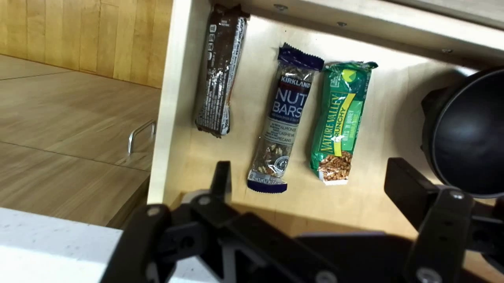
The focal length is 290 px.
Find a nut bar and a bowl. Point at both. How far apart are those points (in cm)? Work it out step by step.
Nut bar: at (281, 127), depth: about 30.1 cm
Bowl: at (472, 134), depth: about 29.1 cm
Gap across the image: about 19.2 cm
Depth gap = 30.1 - 29.1 = 1.0 cm
Distance = sqrt(gap across the image^2 + depth gap^2) = sqrt(19.2^2 + 1.0^2) = 19.2 cm
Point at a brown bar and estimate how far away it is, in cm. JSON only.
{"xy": [221, 74], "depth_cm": 28.1}
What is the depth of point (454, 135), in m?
0.292
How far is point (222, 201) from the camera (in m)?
0.117
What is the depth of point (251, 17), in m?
0.291
